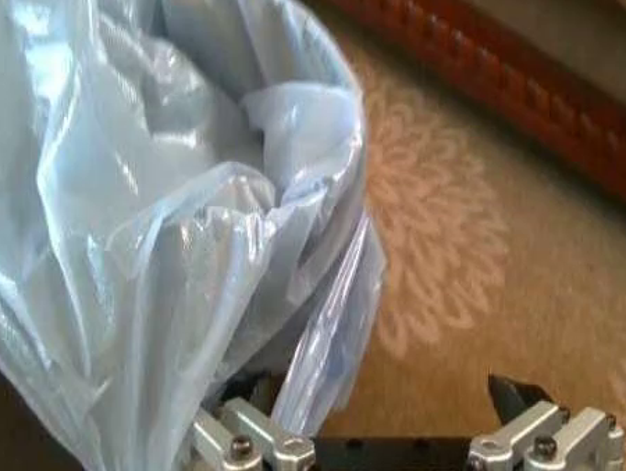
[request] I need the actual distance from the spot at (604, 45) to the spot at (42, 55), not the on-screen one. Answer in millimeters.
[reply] 612 millimeters.
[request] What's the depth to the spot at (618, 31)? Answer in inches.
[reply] 21.1 inches.
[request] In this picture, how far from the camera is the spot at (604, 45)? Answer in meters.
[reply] 0.551 meters.
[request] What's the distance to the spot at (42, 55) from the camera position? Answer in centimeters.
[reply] 22.5 centimeters.
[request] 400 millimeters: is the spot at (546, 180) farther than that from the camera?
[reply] Yes.
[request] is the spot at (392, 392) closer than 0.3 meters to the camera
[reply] No.
